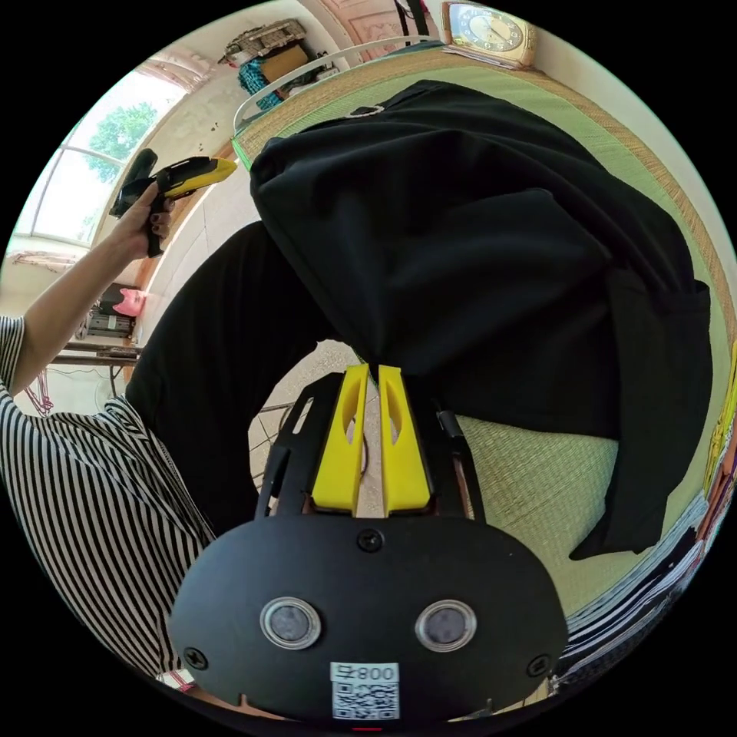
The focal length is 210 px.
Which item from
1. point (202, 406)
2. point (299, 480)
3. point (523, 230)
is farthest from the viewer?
point (202, 406)

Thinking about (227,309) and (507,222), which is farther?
(227,309)

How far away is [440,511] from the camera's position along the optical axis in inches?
2.24

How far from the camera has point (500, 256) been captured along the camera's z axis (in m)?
0.139

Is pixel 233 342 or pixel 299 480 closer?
pixel 299 480

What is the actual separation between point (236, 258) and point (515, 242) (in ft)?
0.971

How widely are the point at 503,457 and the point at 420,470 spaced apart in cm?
14.7

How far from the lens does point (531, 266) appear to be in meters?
0.134

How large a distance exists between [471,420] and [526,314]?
10.2 cm

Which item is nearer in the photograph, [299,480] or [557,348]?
[299,480]

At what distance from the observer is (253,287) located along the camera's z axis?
0.226 m

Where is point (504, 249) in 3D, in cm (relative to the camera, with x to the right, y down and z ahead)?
(10.5, -10.1, 13.6)

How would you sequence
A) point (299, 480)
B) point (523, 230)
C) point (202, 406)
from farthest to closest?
point (202, 406) > point (523, 230) > point (299, 480)

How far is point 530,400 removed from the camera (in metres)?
0.155

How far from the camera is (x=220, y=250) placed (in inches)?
8.07

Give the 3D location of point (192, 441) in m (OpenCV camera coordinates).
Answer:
(-0.190, 0.068, 0.172)

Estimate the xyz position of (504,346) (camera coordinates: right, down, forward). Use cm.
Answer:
(11.0, -2.4, 15.9)

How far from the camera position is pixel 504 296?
149 millimetres

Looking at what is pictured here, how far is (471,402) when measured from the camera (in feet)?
0.556

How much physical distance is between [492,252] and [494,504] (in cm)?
22.3

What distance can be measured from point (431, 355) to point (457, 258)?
8.2cm

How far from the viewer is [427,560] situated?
39mm

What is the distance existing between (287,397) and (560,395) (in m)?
0.887
